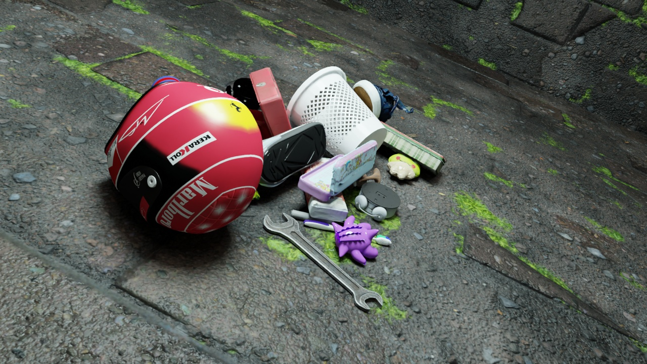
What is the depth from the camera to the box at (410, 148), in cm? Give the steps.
Opposite edges: (382, 124), (445, 160)
True span parallel to the image plane ≈ 19.6 cm
Span in pixels = √((445 - 382)² + (160 - 124)²) = 73 px
Focal length ≈ 460 px
Distance = focal length × true span / span in pixels = 460 × 19.6 / 73 = 123.5 cm
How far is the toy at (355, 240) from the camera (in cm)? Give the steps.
Opposite edges: (354, 217), (354, 260)
True span parallel to the image plane ≈ 8.2 cm
Span in pixels = 260 - 217 = 43 px
Distance = focal length × true span / span in pixels = 460 × 8.2 / 43 = 87.7 cm
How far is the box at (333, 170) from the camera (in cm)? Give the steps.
Opposite edges: (303, 191), (377, 143)
True span parallel to the image plane ≈ 18.5 cm
Span in pixels = √((377 - 303)² + (191 - 143)²) = 88 px
Distance = focal length × true span / span in pixels = 460 × 18.5 / 88 = 96.7 cm
